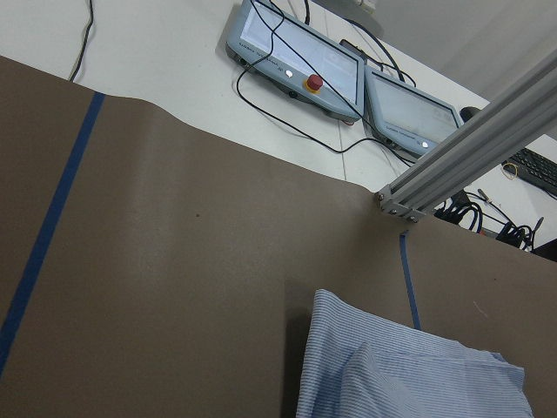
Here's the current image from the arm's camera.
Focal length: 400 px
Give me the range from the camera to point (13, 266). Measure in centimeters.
29.9 cm.
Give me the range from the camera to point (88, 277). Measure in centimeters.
32.1 cm.
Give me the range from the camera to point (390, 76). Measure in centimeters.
95.7 cm.
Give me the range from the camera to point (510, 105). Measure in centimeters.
41.1 cm.
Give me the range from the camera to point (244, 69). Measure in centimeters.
74.4 cm.
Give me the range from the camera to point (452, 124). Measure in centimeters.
99.9 cm.
